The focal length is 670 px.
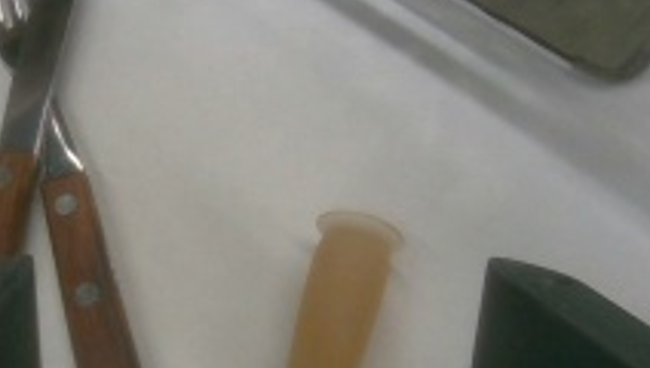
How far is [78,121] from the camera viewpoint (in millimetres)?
191

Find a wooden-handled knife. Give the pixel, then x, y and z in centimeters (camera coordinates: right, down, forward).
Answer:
(19,115), at (-8.7, -2.0, 18.2)

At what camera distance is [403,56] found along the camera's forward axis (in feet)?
0.664

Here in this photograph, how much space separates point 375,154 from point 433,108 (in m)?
0.021

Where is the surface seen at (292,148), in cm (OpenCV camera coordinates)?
(-1.0, -0.9, 18.8)

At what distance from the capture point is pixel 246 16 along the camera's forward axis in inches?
8.23

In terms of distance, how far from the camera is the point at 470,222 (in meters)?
0.178

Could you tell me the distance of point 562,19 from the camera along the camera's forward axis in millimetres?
189

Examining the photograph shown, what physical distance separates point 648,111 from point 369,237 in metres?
0.082

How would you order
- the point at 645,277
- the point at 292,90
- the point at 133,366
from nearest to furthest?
the point at 133,366 < the point at 645,277 < the point at 292,90

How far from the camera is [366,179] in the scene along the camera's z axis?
18.4 cm

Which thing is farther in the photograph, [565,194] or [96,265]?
[565,194]

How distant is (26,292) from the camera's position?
8.6 centimetres

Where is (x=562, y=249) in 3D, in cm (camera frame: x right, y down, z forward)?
(5.7, 1.7, 17.5)

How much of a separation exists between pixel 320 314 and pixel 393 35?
0.090 m

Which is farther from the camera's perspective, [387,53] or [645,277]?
[387,53]

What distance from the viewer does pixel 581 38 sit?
7.46 inches

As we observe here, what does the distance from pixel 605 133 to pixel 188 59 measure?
4.55 inches
